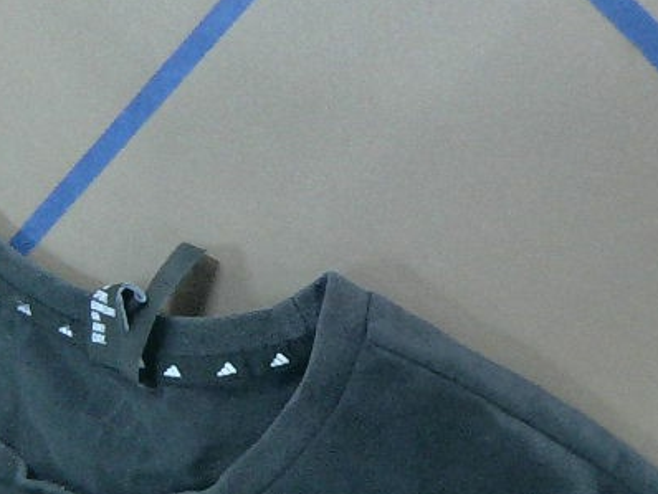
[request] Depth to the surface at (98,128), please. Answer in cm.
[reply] 30
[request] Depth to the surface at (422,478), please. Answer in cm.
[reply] 25
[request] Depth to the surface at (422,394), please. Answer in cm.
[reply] 25
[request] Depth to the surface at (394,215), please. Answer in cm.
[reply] 27
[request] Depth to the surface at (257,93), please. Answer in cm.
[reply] 28
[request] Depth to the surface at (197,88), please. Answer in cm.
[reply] 29
